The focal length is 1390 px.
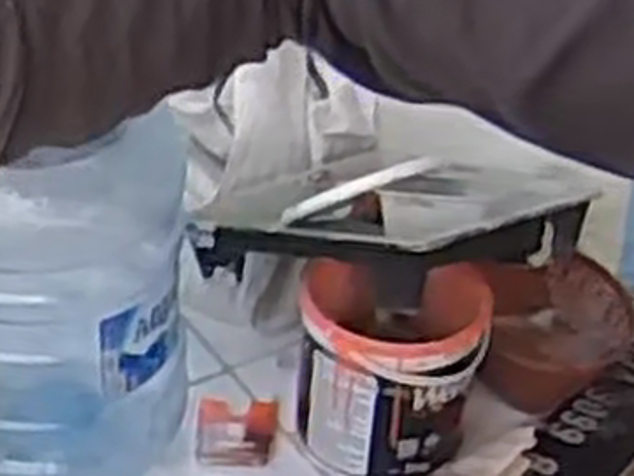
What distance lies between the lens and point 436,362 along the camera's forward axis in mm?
1287

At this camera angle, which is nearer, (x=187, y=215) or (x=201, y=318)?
(x=187, y=215)

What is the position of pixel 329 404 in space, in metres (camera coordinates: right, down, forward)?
(0.012, 0.160, 1.323)

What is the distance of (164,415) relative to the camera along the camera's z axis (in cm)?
133.1

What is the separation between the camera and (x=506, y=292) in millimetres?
1548

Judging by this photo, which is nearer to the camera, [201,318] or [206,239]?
[206,239]

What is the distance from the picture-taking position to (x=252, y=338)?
60.61 inches

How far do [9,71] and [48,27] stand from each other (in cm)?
1.8

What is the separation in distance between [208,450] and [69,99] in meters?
1.007

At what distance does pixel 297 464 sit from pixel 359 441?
0.249 ft

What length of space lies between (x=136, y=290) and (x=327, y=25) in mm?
852

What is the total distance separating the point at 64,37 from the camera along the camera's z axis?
40.0 cm

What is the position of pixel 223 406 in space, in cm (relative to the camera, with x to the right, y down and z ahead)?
(-9.7, 17.5, 143.7)

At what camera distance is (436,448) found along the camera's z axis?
1.364 meters

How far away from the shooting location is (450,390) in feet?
4.305

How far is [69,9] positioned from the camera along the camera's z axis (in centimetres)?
39.4

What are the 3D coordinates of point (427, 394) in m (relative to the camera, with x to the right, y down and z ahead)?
(0.105, 0.148, 1.309)

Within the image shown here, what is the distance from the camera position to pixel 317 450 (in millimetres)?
1391

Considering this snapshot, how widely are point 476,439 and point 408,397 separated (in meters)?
0.117

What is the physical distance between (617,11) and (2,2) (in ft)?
0.546
